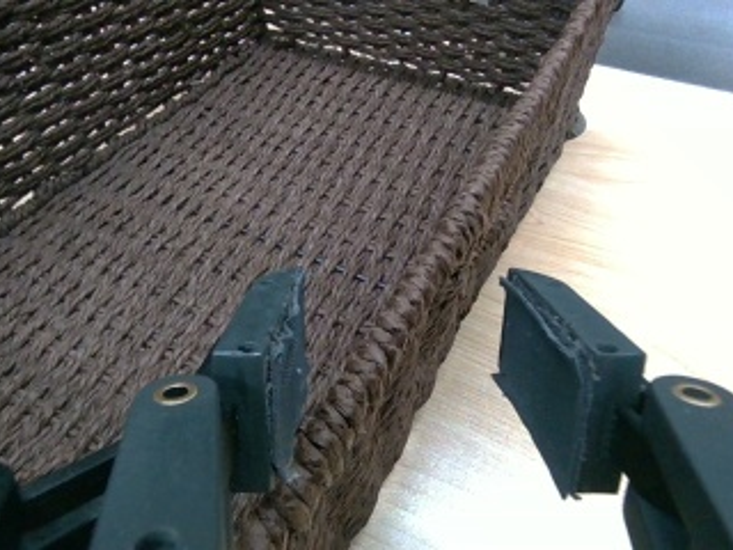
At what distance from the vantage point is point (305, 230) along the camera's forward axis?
263 mm

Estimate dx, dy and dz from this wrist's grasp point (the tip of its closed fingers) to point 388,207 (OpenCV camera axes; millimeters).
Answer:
(4, -43, 156)

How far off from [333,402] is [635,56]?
5.605 feet

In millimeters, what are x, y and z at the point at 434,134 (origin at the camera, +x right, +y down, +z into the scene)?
(42, -88, 310)

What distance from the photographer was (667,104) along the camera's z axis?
347 mm

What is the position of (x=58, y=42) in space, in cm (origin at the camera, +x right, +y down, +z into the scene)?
(-17.1, -12.9, 27.3)

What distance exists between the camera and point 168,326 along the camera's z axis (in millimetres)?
226

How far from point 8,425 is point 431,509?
173 millimetres

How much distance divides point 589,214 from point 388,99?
15.1 centimetres

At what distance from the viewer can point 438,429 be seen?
21.1 cm

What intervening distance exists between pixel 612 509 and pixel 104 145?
1.108 feet

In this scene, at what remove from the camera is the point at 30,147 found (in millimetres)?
279

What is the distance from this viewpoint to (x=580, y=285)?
0.254 meters

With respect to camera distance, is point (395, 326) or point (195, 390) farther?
point (395, 326)

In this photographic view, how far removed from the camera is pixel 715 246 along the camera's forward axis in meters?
0.268

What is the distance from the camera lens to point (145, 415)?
0.061 metres

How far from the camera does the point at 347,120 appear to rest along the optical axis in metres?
0.326

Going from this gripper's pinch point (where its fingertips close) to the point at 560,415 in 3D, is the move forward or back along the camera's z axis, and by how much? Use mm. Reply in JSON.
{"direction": "back", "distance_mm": 37}

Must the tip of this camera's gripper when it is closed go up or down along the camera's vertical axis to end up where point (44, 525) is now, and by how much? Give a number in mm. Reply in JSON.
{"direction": "down", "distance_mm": 23}

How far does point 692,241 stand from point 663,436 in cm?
25.5

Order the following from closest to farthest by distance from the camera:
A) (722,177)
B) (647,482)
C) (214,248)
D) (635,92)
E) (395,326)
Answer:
(647,482) < (395,326) < (214,248) < (722,177) < (635,92)

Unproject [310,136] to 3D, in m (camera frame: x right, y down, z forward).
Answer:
(-0.036, -0.088, 0.317)

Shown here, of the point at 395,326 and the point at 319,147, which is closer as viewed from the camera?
the point at 395,326

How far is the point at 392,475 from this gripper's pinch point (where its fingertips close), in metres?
0.114

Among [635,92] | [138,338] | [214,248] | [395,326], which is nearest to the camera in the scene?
[395,326]

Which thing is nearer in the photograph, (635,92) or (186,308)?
(186,308)
